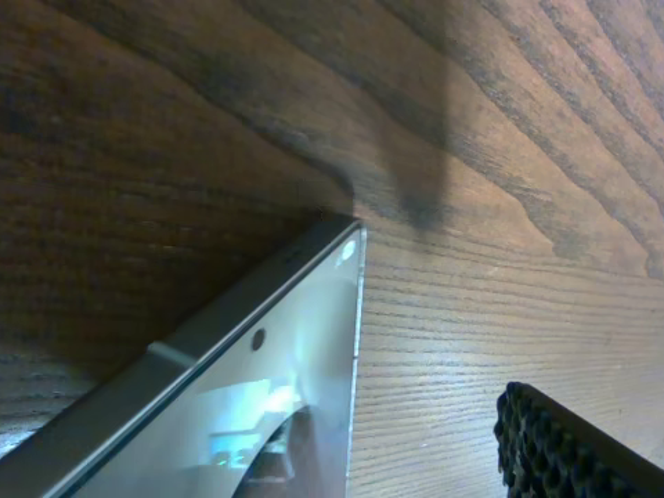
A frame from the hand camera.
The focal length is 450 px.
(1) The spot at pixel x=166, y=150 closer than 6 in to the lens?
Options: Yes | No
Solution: Yes
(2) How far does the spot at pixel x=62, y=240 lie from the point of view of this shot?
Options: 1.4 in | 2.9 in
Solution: 2.9 in
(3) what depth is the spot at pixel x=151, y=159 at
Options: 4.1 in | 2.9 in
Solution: 2.9 in
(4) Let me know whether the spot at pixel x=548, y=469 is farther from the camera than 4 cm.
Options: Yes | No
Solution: Yes
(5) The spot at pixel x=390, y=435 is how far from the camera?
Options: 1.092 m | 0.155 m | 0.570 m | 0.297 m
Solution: 0.155 m
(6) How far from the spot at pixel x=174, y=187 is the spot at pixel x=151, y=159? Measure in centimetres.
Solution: 0.6 cm
